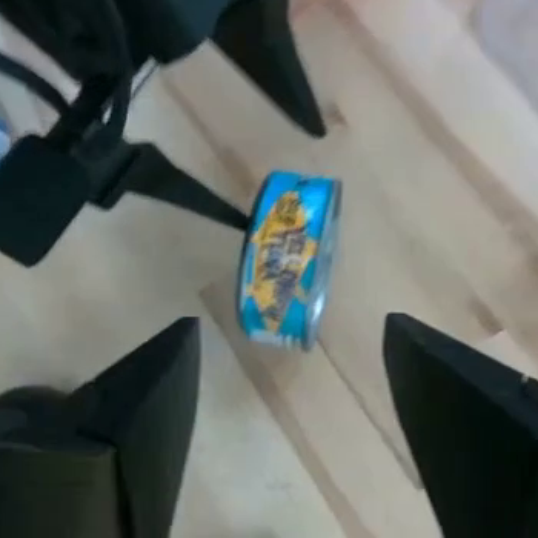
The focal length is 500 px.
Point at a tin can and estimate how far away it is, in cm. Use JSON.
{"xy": [291, 239], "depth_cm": 20.6}
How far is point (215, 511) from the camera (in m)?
0.272
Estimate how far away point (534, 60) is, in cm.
28.9
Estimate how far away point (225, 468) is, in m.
0.275
